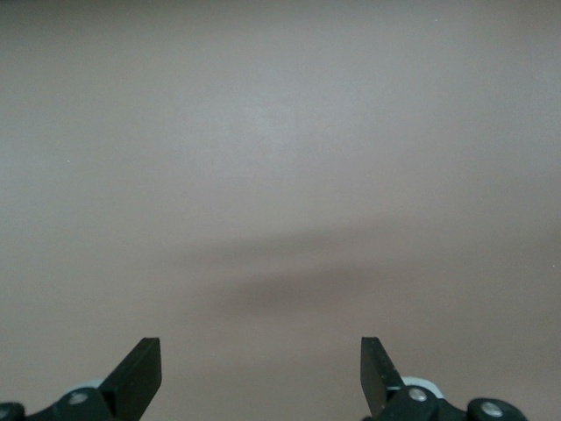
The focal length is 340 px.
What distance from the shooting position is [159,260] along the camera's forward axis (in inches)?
22.86

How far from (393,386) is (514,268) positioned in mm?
597

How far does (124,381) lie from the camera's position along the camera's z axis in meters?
0.116

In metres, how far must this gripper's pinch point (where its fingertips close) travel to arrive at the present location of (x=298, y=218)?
0.412

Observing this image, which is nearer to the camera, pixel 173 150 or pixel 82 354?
pixel 173 150

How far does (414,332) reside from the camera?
0.598 m

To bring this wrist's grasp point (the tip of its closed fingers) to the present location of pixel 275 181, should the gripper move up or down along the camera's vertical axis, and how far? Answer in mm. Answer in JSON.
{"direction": "up", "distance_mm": 117}

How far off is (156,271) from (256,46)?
0.408 meters

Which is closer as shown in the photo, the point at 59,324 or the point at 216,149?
the point at 216,149

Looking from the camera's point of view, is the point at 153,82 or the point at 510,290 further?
the point at 510,290

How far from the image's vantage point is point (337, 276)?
585mm

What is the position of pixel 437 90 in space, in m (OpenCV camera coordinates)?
(0.249, -0.199, 0.544)

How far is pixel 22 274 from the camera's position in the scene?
58.4cm

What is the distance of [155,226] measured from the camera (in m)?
0.573

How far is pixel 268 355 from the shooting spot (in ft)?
1.981

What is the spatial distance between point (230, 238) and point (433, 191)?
35.0cm

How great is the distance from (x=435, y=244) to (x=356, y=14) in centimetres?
39.5

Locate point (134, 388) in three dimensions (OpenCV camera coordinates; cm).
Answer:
(-5.5, 6.4, 12.4)

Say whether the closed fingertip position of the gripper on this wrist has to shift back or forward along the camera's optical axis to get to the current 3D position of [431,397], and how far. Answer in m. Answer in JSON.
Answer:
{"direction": "back", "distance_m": 0.063}

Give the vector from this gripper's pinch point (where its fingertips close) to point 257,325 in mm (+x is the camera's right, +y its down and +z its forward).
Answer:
(-35, 134, 432)

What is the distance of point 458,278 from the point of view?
586mm

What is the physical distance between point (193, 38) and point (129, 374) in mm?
539

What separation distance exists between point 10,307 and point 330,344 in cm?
56.6

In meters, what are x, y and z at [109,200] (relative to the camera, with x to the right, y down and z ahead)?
(-0.292, -0.023, 0.567)

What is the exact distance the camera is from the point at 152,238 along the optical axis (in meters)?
0.576
